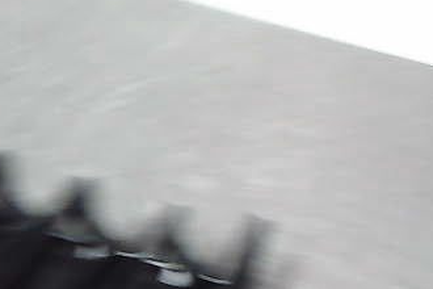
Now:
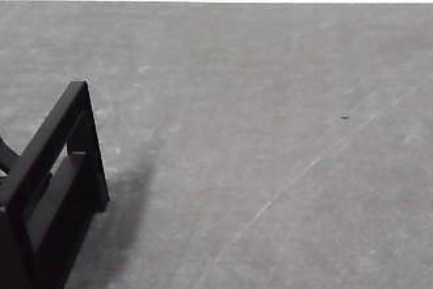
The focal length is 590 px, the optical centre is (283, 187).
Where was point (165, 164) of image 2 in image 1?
[313, 272]
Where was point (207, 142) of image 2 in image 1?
[355, 253]
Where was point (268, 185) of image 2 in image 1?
out of view
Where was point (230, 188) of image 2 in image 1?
out of view
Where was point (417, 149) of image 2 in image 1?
out of view
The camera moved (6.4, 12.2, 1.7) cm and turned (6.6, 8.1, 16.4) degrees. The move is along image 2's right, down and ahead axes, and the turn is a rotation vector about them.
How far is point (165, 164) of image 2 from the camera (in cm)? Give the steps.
Match in image 1: (313, 272)
Lens distortion: small
Without the rotation = (313, 272) rotated by (-6.6, -8.1, -16.4) degrees = (263, 342)
Parallax in y = 342 − 164 = 178 px
Pixels from centre = 342 − 187 = 155 px
Depth = (focal length × move down − pixels from centre × move ahead) / parallax = (590 × 12.2 − 155 × 1.7) / 178 = (7198 − 263.5) / 178 = 6934.5 / 178 = 39.0 cm
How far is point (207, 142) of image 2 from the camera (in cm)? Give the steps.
Match in image 1: (355, 253)
Lens distortion: small
Without the rotation = (355, 253) rotated by (-6.6, -8.1, -16.4) degrees = (298, 310)
Parallax in y = 310 − 142 = 168 px
Pixels from centre = 310 − 187 = 123 px
Depth = (focal length × move down − pixels from centre × move ahead) / parallax = (590 × 12.2 − 123 × 1.7) / 168 = (7198 − 209.1) / 168 = 6988.9 / 168 = 41.6 cm
